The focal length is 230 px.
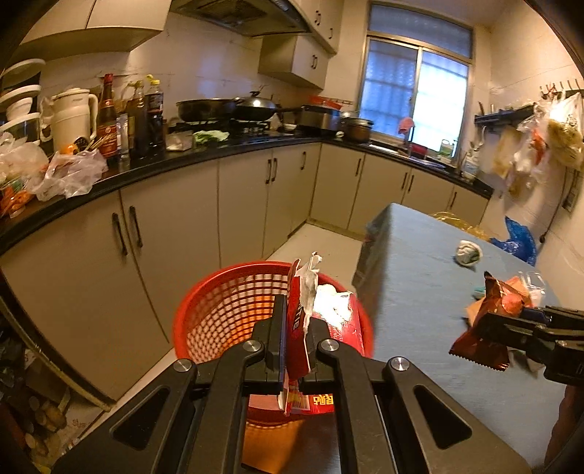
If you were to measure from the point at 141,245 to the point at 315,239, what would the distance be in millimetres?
1421

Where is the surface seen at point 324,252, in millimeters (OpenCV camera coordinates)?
(255, 75, 1674)

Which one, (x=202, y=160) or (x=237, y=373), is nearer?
(x=237, y=373)

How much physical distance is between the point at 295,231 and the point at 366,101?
1561 millimetres

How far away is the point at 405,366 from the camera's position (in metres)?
0.062

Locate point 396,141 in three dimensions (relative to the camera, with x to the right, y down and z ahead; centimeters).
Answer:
(104.7, -99.8, 188.1)

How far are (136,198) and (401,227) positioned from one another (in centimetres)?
67.8

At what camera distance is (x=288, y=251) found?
5.316 feet

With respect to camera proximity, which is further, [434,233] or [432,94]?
[432,94]

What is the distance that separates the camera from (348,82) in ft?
5.752

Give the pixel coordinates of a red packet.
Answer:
(298, 321)

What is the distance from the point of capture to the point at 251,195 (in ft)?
3.389

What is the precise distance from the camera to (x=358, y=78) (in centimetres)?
169.0

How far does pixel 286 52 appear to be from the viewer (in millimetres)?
1208

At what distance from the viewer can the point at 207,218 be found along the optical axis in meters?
0.806

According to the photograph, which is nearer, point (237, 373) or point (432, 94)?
point (237, 373)

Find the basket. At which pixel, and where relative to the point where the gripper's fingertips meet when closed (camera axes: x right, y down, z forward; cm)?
(204, 321), offset (-10.5, 6.2, 11.8)

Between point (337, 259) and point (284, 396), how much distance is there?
156.9cm

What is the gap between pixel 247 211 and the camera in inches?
41.38
